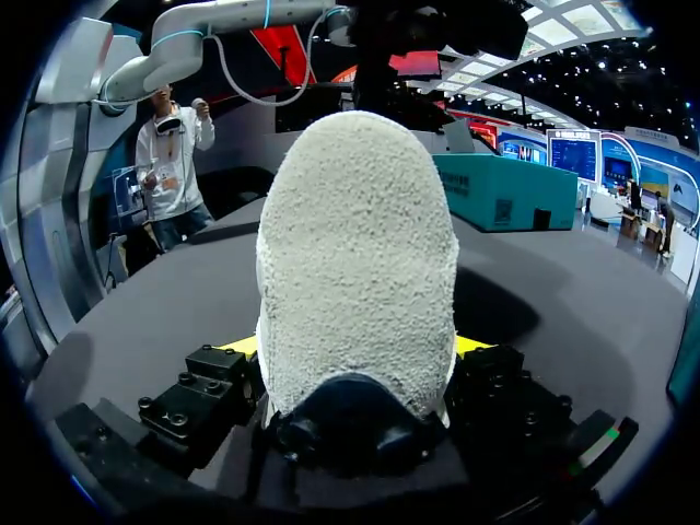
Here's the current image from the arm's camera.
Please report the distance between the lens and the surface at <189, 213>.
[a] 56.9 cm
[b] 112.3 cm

b

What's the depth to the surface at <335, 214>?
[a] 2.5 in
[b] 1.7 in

a

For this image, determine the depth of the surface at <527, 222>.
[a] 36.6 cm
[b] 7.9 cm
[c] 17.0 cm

a

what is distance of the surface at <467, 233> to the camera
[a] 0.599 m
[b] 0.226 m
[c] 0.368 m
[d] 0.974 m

c

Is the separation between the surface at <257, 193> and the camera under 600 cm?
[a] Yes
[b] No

a

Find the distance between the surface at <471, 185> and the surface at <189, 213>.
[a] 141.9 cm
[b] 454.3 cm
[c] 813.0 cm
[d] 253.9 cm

a

